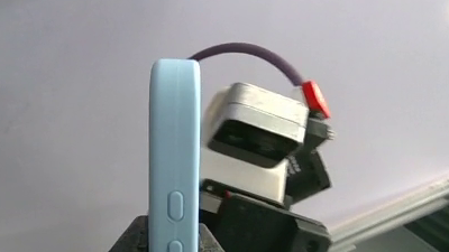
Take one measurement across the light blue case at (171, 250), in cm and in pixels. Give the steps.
Real span ≈ 1.1 cm
Opposite edges: (149, 250), (196, 251)
Apparent span = √((196 − 149)² + (251 − 250)²) = 47 px
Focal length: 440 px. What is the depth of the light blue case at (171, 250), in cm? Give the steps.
Distance = focal length × real span / apparent span = 440 × 1.1 / 47 = 10.3 cm
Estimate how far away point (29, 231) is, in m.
0.786
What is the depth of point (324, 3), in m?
0.690
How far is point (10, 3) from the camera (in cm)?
63.9
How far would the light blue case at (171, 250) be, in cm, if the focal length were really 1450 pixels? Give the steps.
Distance = focal length × real span / apparent span = 1450 × 1.1 / 47 = 33.9 cm
